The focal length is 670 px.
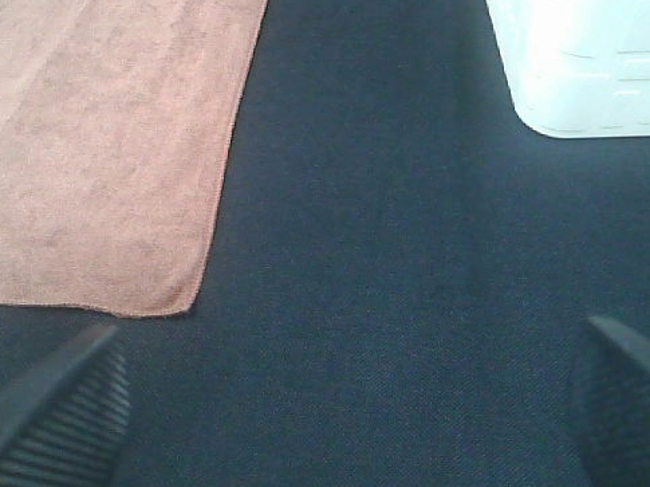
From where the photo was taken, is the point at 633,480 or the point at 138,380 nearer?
the point at 633,480

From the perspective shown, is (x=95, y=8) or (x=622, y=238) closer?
(x=622, y=238)

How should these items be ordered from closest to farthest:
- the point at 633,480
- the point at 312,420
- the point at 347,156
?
the point at 633,480
the point at 312,420
the point at 347,156

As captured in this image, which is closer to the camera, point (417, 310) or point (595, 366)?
point (595, 366)

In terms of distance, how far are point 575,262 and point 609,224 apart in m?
0.037

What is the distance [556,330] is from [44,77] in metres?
0.395

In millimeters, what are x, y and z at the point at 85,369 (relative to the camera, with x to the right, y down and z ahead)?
(-36, 19, 103)

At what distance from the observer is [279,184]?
1.430ft

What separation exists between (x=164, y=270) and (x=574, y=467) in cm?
24.5

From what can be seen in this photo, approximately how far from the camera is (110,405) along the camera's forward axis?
114mm

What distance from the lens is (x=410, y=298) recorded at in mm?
385

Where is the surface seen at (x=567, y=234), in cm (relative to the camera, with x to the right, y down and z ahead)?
(14.7, -0.6, 40.4)

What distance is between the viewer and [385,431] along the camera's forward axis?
34.4 cm

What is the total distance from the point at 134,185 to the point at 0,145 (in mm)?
102

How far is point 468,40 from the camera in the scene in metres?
0.508

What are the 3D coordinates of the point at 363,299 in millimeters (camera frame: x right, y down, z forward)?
(22, 32, 387)

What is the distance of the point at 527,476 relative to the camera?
1.078 ft

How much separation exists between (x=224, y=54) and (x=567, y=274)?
29.6cm

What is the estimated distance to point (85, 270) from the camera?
1.330 ft

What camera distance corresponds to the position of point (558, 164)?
43.5 centimetres

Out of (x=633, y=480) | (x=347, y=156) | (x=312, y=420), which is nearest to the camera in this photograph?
(x=633, y=480)

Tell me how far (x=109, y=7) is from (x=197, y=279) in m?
0.275

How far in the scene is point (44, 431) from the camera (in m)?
0.092
